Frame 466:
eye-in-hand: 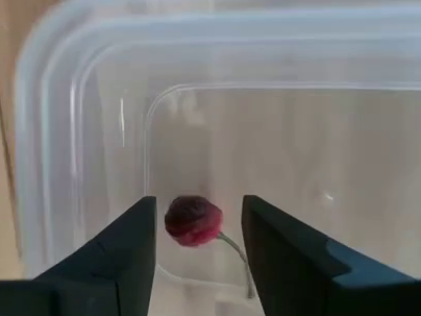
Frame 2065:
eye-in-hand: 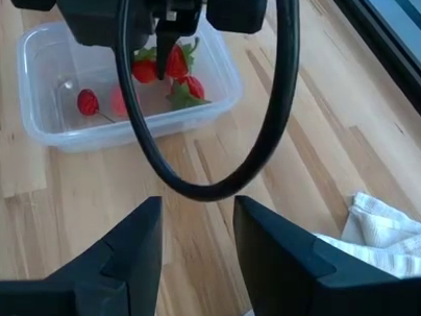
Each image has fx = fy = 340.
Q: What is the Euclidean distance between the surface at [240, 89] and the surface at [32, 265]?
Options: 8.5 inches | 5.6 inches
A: 8.5 inches
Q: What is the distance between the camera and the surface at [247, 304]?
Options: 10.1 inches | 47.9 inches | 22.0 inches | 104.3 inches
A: 10.1 inches
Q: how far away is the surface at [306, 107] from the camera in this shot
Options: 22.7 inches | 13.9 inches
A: 13.9 inches
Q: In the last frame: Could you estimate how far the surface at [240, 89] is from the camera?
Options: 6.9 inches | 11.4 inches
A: 11.4 inches
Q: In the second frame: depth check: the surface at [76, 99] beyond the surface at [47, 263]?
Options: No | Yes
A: Yes
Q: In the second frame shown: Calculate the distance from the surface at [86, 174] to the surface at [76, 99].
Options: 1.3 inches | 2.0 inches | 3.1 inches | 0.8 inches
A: 3.1 inches
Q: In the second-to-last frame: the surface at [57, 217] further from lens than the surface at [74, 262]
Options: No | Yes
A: Yes
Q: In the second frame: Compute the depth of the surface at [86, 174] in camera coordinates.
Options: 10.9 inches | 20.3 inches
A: 10.9 inches
